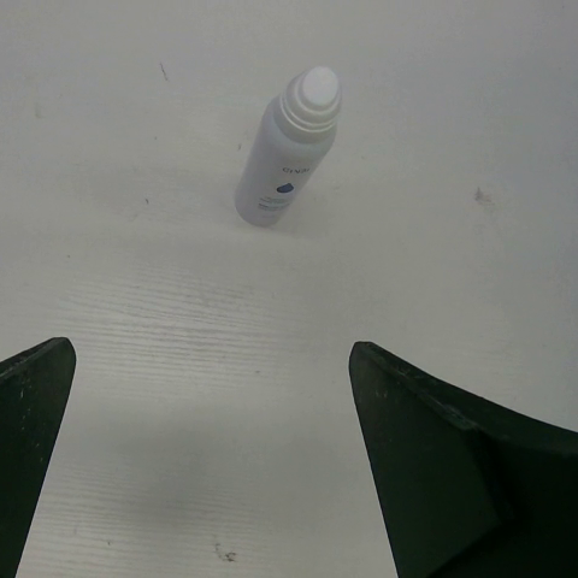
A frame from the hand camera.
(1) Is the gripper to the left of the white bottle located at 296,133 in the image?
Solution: Yes.
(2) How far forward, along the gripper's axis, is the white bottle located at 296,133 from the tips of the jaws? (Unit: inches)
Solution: 5.6
